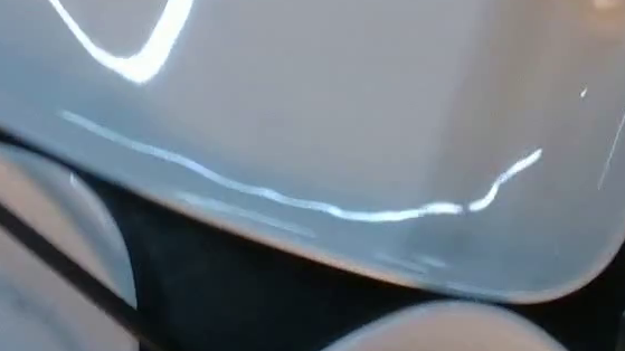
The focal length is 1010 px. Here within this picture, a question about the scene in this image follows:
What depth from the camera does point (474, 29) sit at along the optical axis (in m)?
0.31

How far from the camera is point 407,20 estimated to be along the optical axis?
306mm

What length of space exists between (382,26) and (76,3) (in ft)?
0.30

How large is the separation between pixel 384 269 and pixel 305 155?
4.1cm

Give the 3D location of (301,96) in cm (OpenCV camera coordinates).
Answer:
(-0.3, -2.4, 29.9)

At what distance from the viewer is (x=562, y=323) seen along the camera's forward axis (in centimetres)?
28.9

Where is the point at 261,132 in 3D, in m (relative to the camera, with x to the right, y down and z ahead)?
(-0.015, -0.013, 0.296)

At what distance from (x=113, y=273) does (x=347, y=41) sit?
9.8 centimetres

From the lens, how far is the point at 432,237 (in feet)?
0.94

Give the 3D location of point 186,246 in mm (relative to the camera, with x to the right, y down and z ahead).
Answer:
(-36, 20, 289)

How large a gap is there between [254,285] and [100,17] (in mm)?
92

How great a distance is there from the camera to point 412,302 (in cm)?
28.9

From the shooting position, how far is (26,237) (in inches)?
10.68

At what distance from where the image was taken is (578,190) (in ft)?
0.96

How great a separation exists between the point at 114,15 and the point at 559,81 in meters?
0.14

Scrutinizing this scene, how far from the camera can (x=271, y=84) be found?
0.983ft

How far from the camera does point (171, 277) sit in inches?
11.29

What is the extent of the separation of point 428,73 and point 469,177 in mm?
34
